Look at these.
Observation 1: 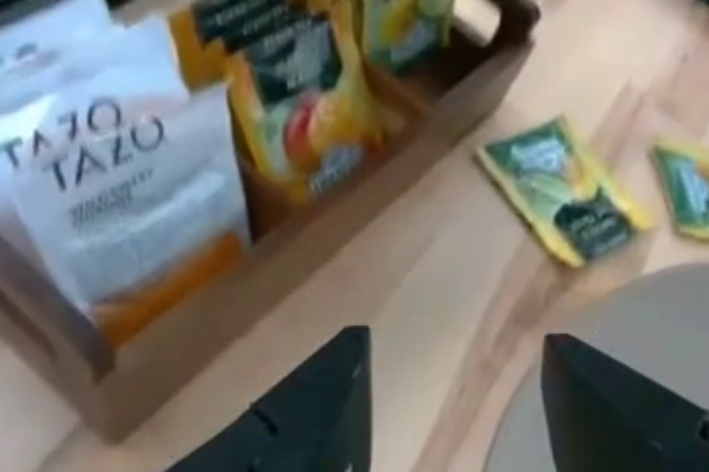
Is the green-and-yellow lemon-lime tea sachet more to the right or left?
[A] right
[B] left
[A] right
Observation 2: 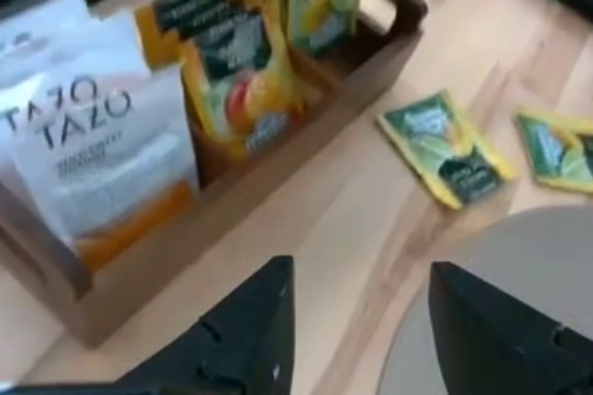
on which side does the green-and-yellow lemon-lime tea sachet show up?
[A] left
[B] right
[B] right
